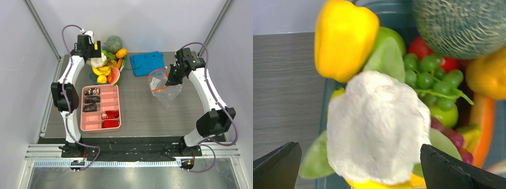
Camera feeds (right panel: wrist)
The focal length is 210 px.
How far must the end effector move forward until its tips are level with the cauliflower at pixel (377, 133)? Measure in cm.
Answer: 2.7 cm
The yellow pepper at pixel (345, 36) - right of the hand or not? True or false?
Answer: False
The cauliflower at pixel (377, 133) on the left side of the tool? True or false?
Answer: False
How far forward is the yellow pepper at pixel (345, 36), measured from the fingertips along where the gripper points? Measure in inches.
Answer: 5.0 in
